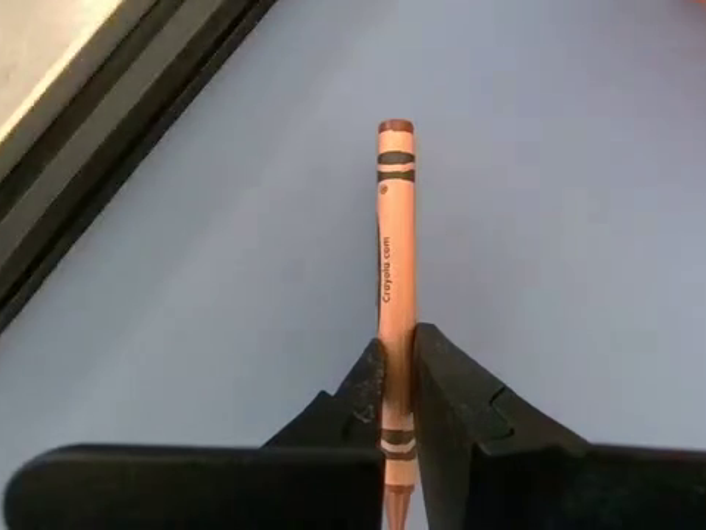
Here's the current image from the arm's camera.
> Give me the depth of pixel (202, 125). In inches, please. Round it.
5 in
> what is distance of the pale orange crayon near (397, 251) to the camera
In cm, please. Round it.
10 cm
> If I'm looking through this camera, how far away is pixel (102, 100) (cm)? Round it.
11 cm
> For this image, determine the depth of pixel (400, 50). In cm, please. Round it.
13 cm
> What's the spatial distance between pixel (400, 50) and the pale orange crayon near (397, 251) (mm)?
60 mm
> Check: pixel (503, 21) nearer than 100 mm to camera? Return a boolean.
False
